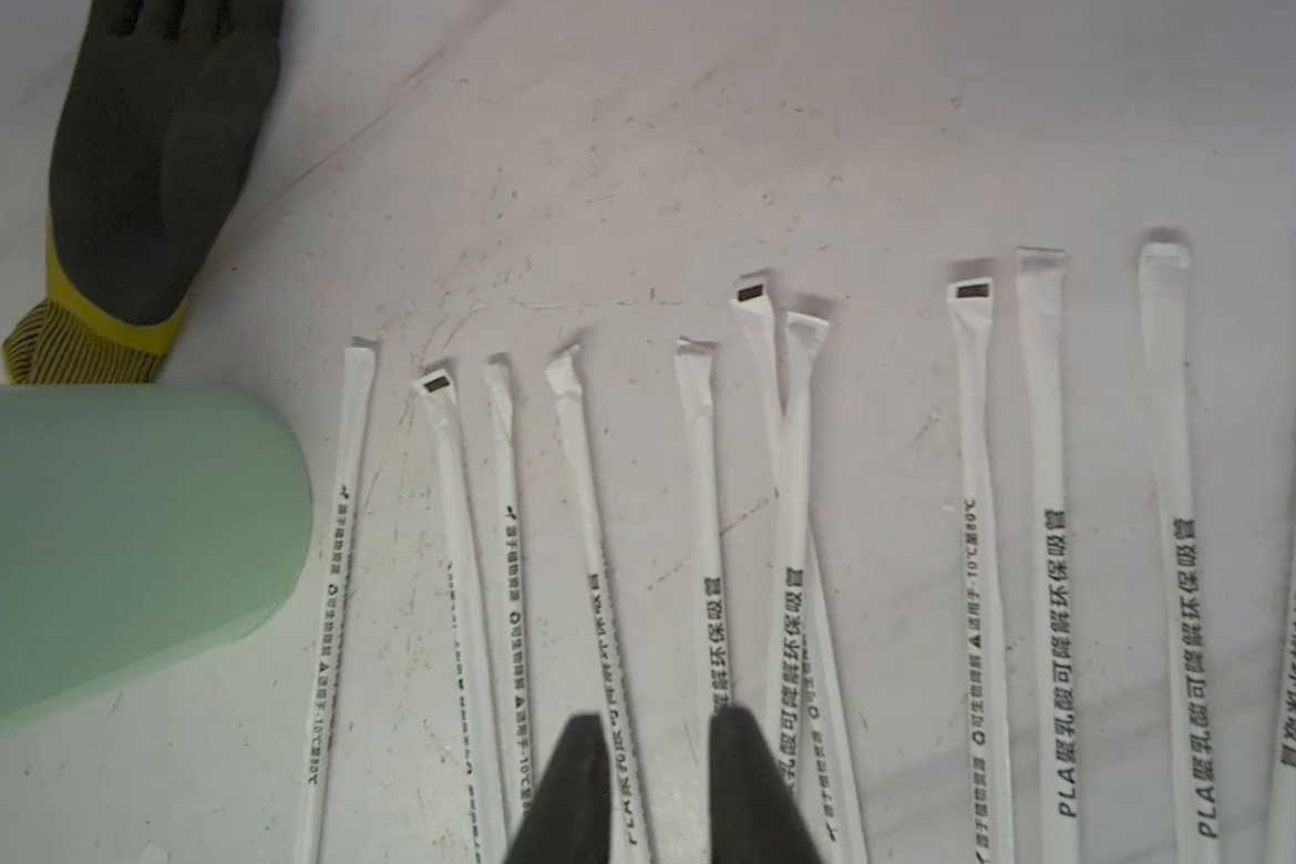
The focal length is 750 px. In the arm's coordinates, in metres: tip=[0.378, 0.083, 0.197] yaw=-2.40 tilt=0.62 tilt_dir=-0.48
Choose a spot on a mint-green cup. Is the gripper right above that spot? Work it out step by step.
Mint-green cup: pixel (40, 540)
Where the gripper would land: (773, 544)
Offset right in the image ≈ -0.194 m
Offset up in the image ≈ 0.008 m
Image right, in the arm's axes = (cos(yaw), sin(yaw)) = (cos(-2.40), sin(-2.40)) = (-0.737, -0.675)
Image up, in the arm's axes = (-sin(yaw), cos(yaw)) = (0.675, -0.737)
Move = offset right × image right + offset up × image up = -0.194 × (-0.737, -0.675) + 0.008 × (0.675, -0.737) = (0.148, 0.125) m
New position = tip + move = (0.378, 0.083) + (0.148, 0.125) = (0.526, 0.208) m
Length of the move = √(0.148² + 0.125²) = 0.194 m
Lined up (within 0.02 m)? 0.194 ≥ 0.02, so no
